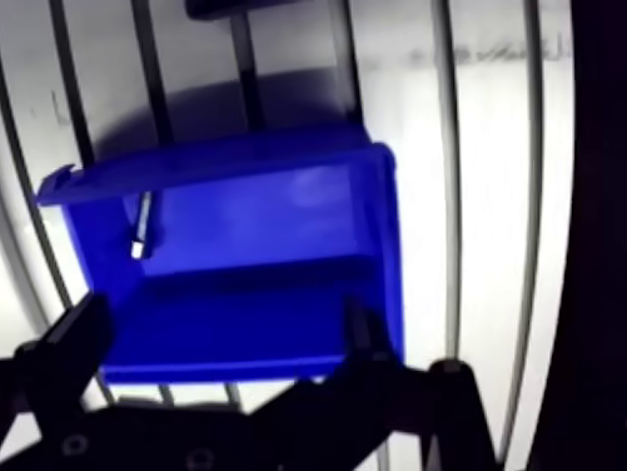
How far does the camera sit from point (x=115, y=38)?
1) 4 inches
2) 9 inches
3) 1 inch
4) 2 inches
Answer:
2) 9 inches
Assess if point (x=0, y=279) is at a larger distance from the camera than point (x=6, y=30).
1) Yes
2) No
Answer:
1) Yes
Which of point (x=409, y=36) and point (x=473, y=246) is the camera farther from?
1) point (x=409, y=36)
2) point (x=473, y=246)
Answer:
2) point (x=473, y=246)
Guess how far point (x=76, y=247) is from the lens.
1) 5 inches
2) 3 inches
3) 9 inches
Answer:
3) 9 inches
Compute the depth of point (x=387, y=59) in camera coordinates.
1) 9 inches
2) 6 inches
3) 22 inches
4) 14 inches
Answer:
1) 9 inches
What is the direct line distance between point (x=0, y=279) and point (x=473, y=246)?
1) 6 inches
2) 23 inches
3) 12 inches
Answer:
3) 12 inches
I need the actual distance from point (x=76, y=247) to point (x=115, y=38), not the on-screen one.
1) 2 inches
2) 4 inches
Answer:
2) 4 inches
